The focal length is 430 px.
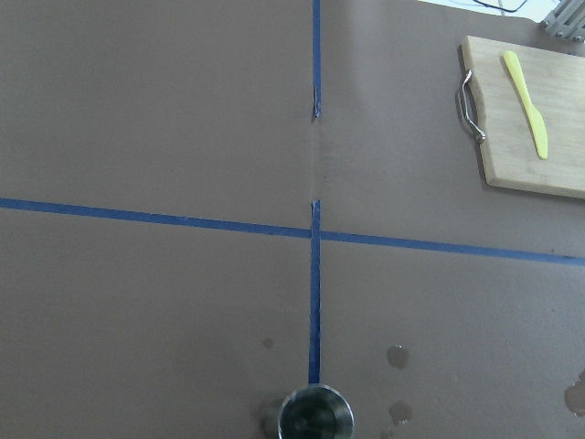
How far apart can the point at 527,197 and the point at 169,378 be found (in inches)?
17.79

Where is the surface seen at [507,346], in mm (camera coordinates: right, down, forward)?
(219, 127, 432)

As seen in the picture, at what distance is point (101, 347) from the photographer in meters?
0.364

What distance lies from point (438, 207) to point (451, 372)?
0.181 metres

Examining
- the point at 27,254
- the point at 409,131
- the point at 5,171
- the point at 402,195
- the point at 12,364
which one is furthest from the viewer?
the point at 409,131

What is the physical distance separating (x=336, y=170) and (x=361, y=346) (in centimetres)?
19.4

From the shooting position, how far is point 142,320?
0.379 m

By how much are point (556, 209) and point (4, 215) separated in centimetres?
60.4

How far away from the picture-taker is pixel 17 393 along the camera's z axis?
33.9 cm

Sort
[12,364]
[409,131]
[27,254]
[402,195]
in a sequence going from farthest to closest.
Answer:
[409,131]
[402,195]
[27,254]
[12,364]

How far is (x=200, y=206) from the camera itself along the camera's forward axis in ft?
1.427

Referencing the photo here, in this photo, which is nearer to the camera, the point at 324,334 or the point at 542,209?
the point at 324,334

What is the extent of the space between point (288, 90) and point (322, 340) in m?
0.299

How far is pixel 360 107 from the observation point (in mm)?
529

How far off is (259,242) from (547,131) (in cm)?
40.6

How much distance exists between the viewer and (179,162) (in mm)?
451

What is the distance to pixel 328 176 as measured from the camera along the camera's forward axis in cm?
47.8

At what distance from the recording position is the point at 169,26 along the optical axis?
20.75 inches

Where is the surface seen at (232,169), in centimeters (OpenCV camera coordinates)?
(-6.5, -5.6, 45.9)

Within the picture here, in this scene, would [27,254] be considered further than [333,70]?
No

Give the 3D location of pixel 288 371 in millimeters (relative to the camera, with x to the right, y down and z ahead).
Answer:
(-4, 135, 383)

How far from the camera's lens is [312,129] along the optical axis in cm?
50.2

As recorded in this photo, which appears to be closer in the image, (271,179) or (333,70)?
(271,179)
